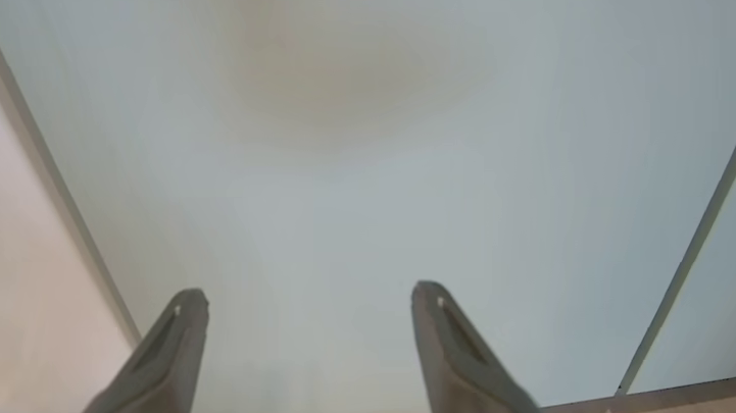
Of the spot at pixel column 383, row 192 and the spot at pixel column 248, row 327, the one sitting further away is the spot at pixel column 248, row 327.
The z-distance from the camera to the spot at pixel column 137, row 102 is 24.1 centimetres.
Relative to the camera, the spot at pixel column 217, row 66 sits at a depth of 24.0 centimetres.
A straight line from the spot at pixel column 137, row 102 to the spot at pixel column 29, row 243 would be 11.7 centimetres long.
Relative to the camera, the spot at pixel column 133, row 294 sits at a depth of 31.1 centimetres.
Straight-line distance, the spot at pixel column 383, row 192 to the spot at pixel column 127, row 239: 15.6 centimetres.
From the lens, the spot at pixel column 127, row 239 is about 28.6 centimetres away.
